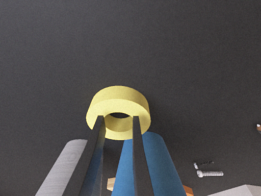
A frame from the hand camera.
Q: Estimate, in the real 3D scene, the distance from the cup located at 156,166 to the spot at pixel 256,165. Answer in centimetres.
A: 25.3 centimetres.
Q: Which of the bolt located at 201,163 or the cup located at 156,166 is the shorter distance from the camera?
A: The cup.
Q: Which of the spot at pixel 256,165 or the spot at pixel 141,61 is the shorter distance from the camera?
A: The spot at pixel 141,61.
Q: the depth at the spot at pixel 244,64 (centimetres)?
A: 9.6 centimetres.
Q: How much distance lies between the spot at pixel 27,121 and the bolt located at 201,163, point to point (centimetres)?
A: 28.0 centimetres.
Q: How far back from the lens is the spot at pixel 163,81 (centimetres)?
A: 10.7 centimetres.
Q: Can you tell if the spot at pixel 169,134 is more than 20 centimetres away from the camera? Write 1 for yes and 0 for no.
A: 0
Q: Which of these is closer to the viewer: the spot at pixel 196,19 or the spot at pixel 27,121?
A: The spot at pixel 196,19.
